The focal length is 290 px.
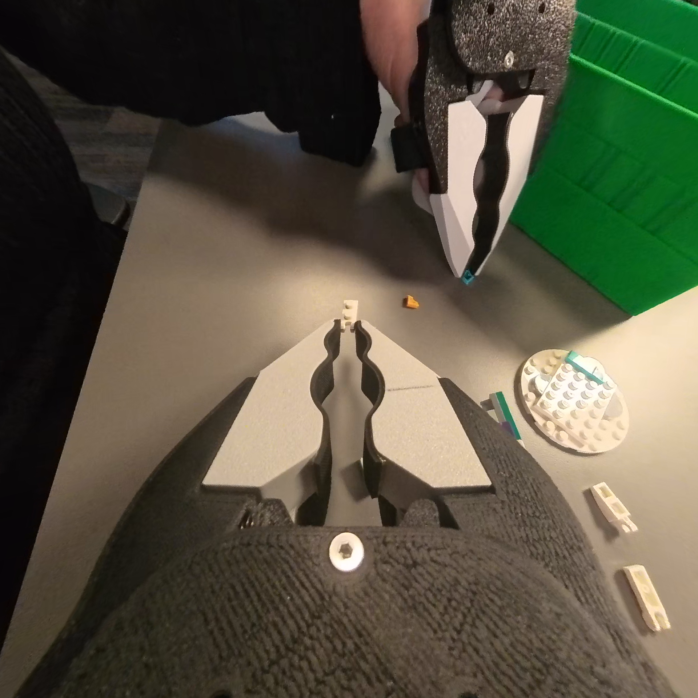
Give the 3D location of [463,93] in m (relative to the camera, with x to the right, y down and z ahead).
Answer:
(0.057, -0.128, 0.147)

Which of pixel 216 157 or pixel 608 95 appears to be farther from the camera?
pixel 216 157

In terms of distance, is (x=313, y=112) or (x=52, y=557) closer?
(x=52, y=557)

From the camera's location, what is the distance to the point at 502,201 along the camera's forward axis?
183 millimetres

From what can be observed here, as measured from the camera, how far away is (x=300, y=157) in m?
0.278

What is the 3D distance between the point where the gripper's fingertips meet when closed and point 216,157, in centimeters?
22.3

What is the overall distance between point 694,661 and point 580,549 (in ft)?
0.523

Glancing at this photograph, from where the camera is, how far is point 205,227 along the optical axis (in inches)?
8.66

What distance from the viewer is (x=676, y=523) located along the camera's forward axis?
0.151m

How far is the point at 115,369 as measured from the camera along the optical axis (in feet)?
0.536

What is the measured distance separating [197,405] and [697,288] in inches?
14.79

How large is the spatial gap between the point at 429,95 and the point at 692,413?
241 millimetres

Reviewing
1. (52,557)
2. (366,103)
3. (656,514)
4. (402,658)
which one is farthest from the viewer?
(366,103)

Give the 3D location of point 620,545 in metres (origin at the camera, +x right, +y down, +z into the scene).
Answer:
(0.133, 0.097, 0.144)

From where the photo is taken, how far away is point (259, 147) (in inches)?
10.75

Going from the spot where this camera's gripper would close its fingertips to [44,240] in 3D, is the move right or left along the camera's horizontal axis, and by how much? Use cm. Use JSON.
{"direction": "left", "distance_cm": 16.0}

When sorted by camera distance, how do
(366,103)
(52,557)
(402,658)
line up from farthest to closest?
(366,103), (52,557), (402,658)

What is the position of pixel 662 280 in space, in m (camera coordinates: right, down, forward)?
(0.200, -0.043, 0.186)

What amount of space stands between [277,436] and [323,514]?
85 mm

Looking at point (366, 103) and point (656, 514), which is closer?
point (656, 514)

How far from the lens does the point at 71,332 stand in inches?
6.59

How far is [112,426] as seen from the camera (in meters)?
0.149

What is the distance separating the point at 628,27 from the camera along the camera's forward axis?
10.62 inches

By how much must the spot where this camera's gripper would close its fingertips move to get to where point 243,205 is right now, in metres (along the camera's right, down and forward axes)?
(-0.085, -0.102, 0.082)

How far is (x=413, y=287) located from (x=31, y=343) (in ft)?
0.718

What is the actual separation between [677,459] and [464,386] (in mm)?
125

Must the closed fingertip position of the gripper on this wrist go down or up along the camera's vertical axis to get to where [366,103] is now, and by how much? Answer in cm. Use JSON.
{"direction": "up", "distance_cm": 17.9}
